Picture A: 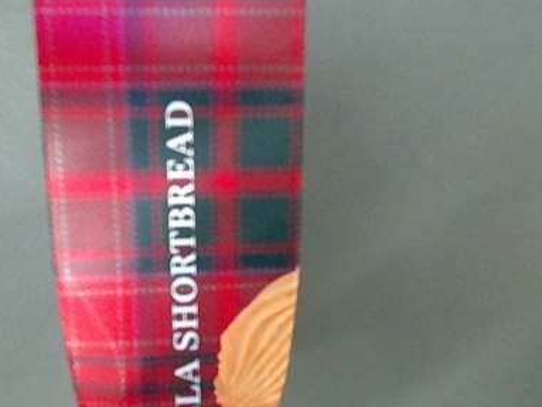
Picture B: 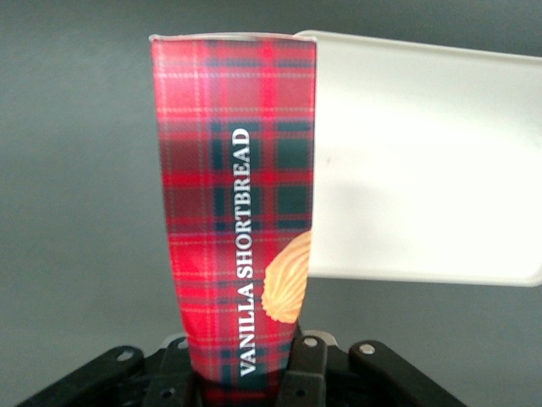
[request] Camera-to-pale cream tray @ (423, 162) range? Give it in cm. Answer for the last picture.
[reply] 38.2 centimeters
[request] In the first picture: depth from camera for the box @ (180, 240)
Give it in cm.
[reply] 8.4 centimeters
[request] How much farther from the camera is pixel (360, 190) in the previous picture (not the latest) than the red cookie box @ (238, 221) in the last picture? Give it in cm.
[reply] 31.2 centimeters
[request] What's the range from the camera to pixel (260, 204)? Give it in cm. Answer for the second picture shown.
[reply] 8.5 centimeters
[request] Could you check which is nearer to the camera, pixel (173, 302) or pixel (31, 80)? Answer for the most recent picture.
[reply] pixel (31, 80)
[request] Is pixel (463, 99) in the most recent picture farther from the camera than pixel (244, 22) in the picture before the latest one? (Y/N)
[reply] Y
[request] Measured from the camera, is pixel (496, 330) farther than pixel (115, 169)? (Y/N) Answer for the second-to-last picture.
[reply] Y
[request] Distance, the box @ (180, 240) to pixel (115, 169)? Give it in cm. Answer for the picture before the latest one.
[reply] 1.4 centimeters
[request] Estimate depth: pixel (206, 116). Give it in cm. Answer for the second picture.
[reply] 7.9 centimeters
